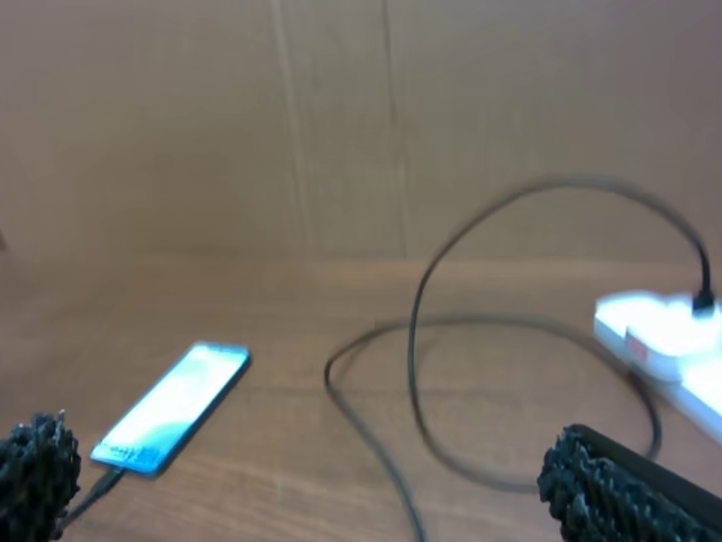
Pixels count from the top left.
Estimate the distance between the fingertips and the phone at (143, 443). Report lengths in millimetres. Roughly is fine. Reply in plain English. approx 365 millimetres
